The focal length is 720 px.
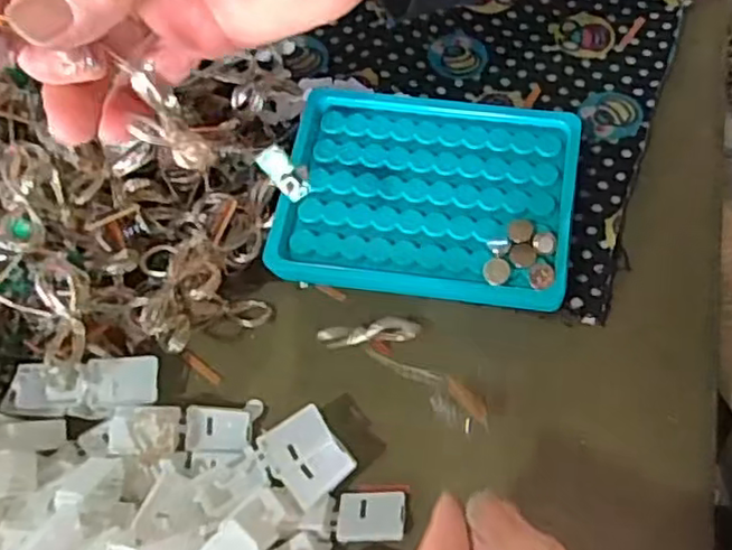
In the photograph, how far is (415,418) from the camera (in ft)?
1.039

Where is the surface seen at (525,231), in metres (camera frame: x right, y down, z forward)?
(0.071, -0.019, 0.308)

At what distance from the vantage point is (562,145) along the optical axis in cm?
32.7

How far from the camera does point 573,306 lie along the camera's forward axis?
31.5 cm

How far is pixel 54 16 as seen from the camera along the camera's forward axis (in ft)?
0.725

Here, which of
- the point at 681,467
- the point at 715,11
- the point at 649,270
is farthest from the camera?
the point at 715,11

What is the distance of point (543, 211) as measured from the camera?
316 mm

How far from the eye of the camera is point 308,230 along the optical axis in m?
0.333

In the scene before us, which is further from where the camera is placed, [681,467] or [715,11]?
[715,11]

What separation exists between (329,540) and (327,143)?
0.176 meters

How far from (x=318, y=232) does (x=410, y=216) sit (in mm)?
42

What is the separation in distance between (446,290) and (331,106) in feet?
0.359

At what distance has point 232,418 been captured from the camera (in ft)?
1.064

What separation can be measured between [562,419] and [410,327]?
78 mm

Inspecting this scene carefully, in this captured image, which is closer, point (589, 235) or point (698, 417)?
point (698, 417)

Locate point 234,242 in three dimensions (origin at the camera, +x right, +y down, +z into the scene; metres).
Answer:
(-0.057, -0.015, 0.346)

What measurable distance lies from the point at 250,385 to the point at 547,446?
0.447 ft

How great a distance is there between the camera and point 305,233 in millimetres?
332

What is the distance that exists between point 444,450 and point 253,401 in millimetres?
89

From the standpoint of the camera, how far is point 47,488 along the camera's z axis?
316 millimetres

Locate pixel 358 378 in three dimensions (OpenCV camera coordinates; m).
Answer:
(-0.001, 0.046, 0.330)

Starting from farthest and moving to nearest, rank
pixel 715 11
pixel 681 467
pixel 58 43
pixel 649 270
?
pixel 715 11, pixel 649 270, pixel 681 467, pixel 58 43

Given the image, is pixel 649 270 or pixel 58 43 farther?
pixel 649 270
